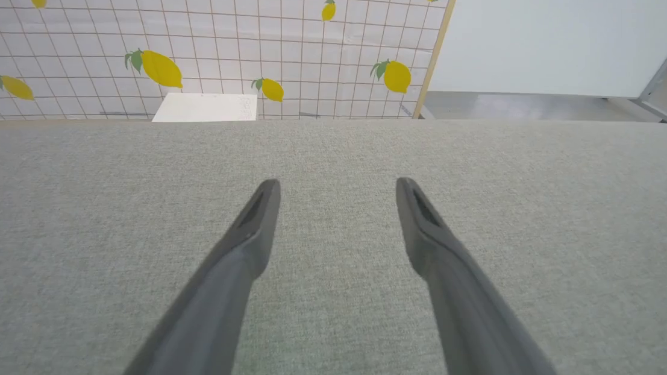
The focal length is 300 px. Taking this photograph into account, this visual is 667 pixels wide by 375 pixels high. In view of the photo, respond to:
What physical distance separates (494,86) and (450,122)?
3.109ft

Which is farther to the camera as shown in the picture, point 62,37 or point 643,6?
point 643,6

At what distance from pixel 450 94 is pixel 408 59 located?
15.59 inches

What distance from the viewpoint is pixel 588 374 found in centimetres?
13.4

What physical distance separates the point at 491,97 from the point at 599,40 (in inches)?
16.81

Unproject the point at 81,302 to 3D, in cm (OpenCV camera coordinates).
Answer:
(-11.8, 5.4, 13.3)

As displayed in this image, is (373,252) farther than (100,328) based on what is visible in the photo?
Yes

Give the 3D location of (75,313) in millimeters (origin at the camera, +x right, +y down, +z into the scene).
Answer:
(-118, 58, 129)

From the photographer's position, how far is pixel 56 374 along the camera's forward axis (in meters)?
0.11

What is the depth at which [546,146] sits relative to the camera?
0.959 feet

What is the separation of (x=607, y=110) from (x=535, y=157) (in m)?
1.49

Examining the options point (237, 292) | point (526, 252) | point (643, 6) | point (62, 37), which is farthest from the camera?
point (643, 6)

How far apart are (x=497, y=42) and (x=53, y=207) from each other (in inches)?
46.72

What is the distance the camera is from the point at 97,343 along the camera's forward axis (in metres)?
0.12

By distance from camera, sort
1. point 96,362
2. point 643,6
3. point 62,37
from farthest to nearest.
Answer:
point 643,6
point 62,37
point 96,362

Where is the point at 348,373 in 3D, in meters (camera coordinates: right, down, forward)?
(0.006, 0.077, 0.125)

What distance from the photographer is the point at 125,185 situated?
190mm

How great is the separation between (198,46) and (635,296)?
780mm

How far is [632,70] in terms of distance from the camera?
114.9 centimetres

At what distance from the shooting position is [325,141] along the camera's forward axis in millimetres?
258

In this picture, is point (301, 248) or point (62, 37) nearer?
point (301, 248)

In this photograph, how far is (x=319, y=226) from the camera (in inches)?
7.10

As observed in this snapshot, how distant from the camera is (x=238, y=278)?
0.07m
